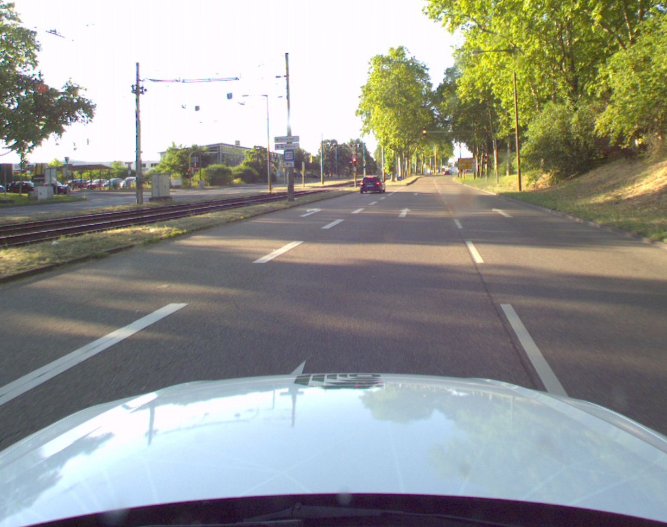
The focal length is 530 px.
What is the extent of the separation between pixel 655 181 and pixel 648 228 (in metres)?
9.93

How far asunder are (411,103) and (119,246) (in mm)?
66822

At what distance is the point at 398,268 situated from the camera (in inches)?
341

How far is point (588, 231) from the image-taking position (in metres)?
13.5

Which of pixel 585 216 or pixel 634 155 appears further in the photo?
pixel 634 155

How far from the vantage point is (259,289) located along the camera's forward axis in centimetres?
718

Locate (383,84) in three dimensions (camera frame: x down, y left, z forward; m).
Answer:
(-25.02, -7.12, 71.90)

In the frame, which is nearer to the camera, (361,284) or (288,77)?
(361,284)

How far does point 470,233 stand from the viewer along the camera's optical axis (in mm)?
13422

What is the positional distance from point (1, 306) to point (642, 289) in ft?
25.7

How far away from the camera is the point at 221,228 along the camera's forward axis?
1540 cm

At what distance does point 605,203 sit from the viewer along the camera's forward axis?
19193 millimetres

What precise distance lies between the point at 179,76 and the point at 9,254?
865 inches

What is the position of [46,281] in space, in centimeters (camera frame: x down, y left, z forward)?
(23, 410, 763)

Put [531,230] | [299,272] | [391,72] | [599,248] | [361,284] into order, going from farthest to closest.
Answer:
[391,72]
[531,230]
[599,248]
[299,272]
[361,284]

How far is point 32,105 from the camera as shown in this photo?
4669 centimetres

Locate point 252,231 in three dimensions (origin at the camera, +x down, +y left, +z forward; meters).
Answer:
(-0.90, 2.23, 14.44)

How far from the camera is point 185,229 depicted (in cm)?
1425

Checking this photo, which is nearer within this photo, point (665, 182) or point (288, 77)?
point (665, 182)

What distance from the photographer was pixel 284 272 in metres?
8.37

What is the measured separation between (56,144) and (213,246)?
2281 inches

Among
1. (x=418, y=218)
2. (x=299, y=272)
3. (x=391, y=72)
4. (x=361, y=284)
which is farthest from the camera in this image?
(x=391, y=72)

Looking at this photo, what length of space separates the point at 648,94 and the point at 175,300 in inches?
677
